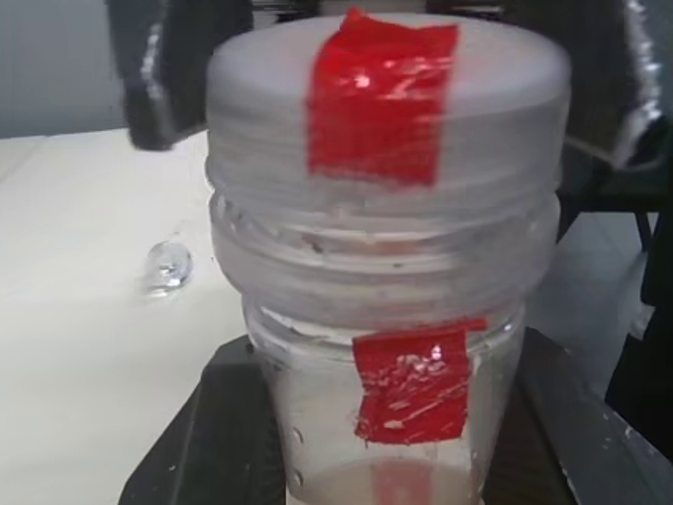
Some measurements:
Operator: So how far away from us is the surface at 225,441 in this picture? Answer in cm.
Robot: The surface at 225,441 is at a depth of 6.3 centimeters.
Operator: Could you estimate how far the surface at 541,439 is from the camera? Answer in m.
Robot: Looking through the camera, the surface at 541,439 is about 0.061 meters away.
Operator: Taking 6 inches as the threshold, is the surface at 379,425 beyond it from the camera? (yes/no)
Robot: No
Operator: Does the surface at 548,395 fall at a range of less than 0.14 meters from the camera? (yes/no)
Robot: Yes
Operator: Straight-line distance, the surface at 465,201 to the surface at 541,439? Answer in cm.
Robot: The straight-line distance between the surface at 465,201 and the surface at 541,439 is 2.5 centimeters.
